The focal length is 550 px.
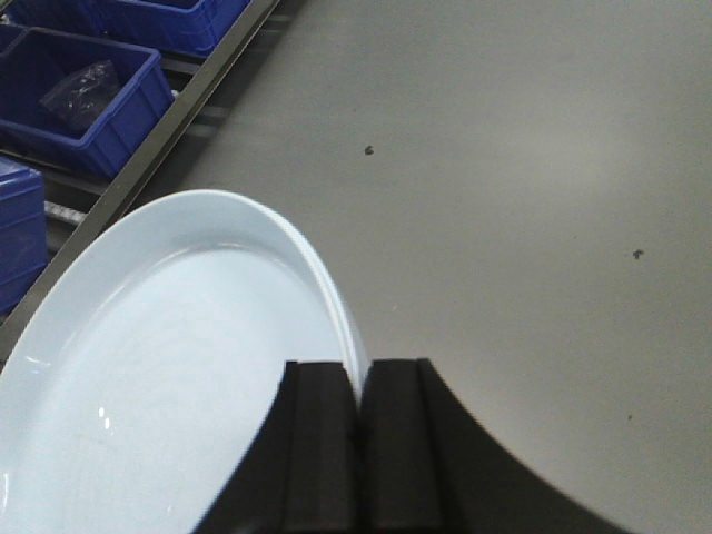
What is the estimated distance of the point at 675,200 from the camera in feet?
4.153

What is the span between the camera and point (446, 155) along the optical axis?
152.2 cm

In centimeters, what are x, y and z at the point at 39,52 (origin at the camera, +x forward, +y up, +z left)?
(152.2, 53.8, 87.0)

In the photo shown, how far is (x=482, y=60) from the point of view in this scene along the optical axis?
1.687 m

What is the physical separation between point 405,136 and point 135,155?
2.420ft

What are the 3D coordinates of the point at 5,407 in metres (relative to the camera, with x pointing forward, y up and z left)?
(0.201, -0.058, 0.128)

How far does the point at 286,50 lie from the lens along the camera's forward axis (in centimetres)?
200.3

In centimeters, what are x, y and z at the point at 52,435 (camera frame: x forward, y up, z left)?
(20.0, -6.7, 10.9)

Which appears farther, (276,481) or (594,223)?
(594,223)

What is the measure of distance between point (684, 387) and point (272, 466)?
1191 mm

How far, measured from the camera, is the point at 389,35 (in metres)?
1.881

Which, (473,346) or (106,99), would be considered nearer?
(473,346)

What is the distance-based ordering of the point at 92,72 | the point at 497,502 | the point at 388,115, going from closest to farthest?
the point at 497,502 < the point at 92,72 < the point at 388,115

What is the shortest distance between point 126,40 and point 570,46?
4.329ft

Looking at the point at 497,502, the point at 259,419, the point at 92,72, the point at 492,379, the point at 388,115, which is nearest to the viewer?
the point at 497,502

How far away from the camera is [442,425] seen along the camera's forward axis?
88mm

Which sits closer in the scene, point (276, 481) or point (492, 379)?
point (276, 481)

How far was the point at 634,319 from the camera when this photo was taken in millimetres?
1152

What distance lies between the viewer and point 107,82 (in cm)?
146.6

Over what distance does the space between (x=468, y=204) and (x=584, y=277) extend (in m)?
0.337

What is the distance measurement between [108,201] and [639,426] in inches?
48.89

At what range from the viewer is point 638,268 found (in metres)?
1.205

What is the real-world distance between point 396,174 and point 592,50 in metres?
0.662
